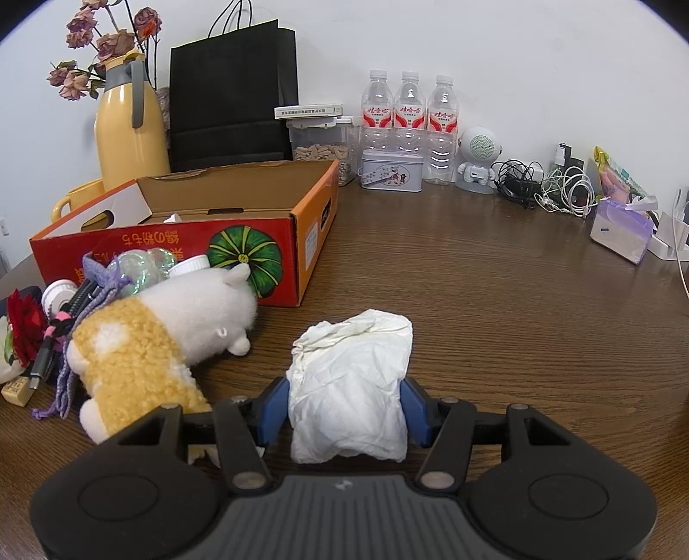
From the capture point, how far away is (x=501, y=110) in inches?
19.81

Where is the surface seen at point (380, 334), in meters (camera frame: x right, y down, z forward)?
(0.016, 0.011, 0.144)

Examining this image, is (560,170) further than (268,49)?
Yes

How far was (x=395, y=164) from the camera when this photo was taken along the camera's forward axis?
495 millimetres

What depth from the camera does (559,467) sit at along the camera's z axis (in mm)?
51

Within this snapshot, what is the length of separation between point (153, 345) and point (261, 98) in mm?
522

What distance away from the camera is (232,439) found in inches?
2.82

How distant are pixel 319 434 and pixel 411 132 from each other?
0.576m

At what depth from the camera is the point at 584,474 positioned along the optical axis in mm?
47

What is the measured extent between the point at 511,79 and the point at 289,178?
0.512 metres

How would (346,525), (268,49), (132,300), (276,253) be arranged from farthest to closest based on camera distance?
(268,49)
(276,253)
(132,300)
(346,525)

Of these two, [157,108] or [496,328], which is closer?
[496,328]

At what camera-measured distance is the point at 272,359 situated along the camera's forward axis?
0.194 m

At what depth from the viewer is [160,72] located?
1.669 ft

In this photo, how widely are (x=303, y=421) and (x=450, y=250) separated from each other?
0.866 feet

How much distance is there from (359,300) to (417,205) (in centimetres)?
27.1

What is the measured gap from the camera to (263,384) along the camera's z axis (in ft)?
0.578

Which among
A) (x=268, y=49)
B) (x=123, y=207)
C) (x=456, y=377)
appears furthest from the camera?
(x=268, y=49)

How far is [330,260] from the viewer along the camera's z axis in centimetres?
30.0

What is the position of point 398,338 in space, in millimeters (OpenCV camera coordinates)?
(24, 13, 142)

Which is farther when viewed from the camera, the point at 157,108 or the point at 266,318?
the point at 157,108

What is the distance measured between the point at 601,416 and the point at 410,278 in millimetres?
191

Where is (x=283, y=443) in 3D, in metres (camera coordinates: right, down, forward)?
(-0.027, 0.060, 0.133)
